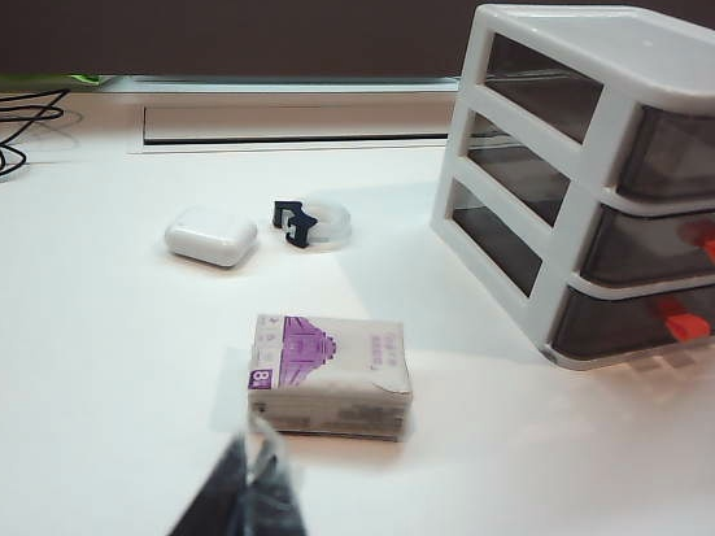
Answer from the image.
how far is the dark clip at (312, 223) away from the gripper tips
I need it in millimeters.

~314 millimeters

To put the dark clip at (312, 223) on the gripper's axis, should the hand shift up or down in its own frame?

down

